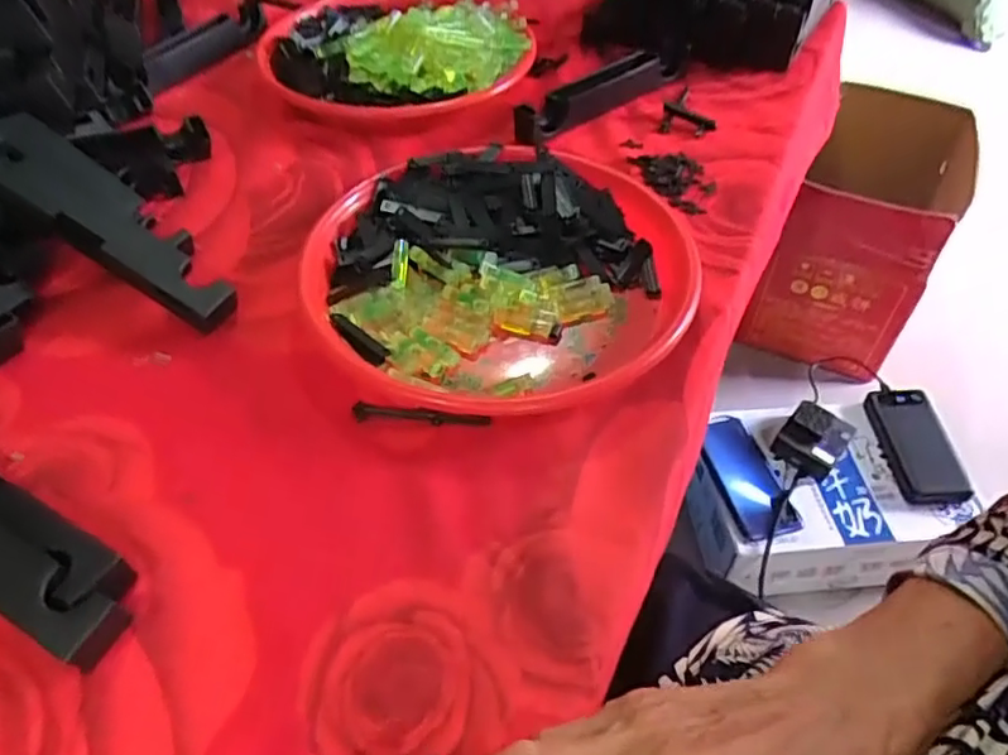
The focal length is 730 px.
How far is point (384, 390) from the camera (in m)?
0.458
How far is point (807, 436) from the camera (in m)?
0.870
